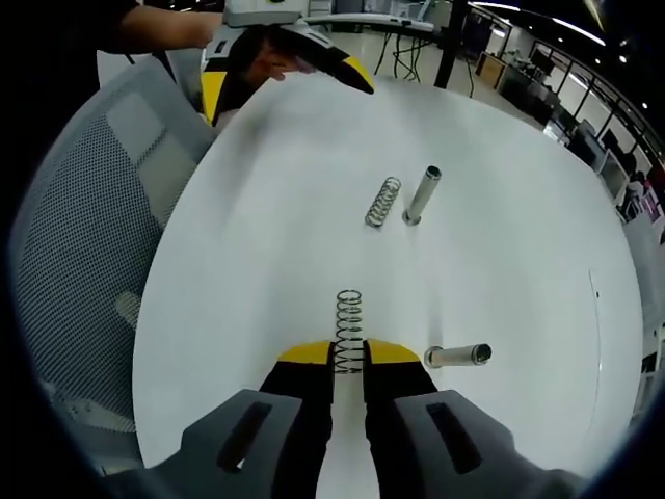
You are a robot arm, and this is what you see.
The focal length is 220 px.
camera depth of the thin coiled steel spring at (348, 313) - 14.7 centimetres
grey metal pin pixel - (457, 357)
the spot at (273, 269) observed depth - 15.9 centimetres
